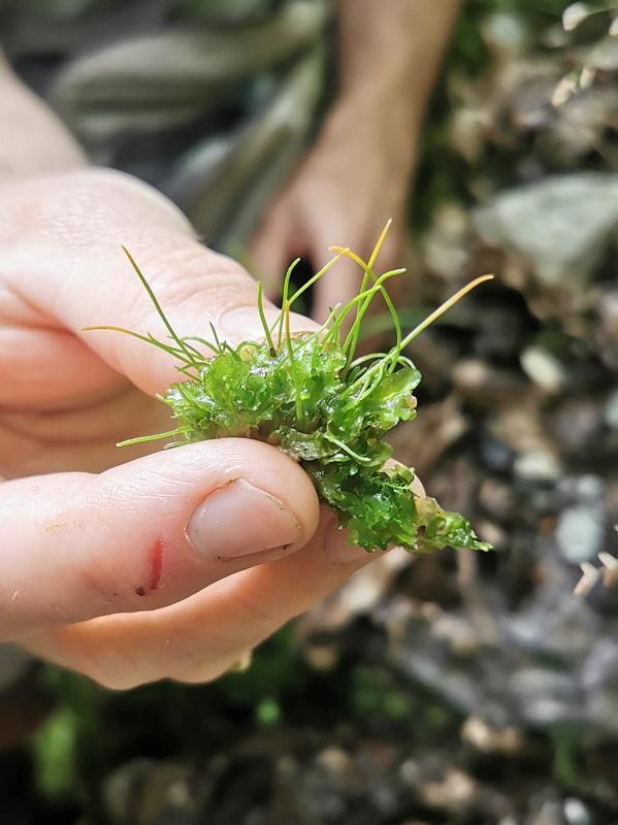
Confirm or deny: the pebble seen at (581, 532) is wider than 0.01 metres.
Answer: yes
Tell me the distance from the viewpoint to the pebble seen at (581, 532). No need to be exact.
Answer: 68 centimetres
